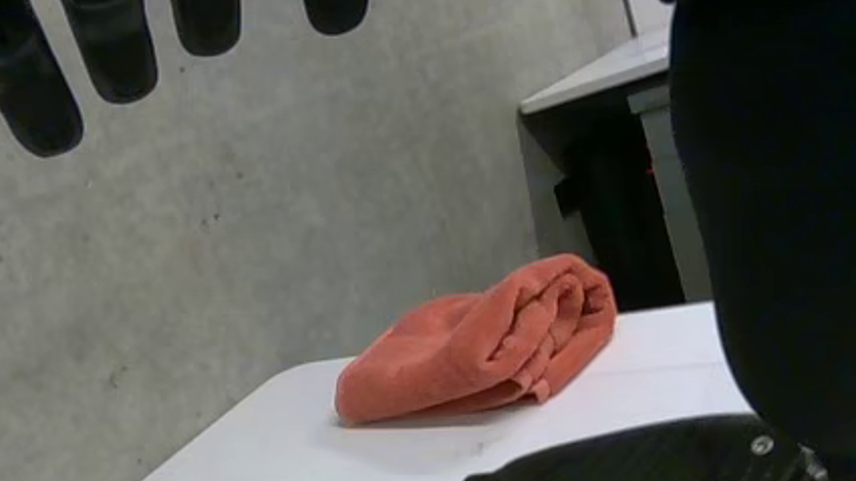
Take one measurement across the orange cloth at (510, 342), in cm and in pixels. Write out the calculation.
Actual span ≈ 26.7 cm
Edge pixels: (337, 408), (616, 302)
Span in the image = √((616 − 337)² + (408 − 302)²) = 298 px
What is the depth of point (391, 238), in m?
1.27
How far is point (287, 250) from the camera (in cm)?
106.1
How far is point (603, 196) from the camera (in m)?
1.83
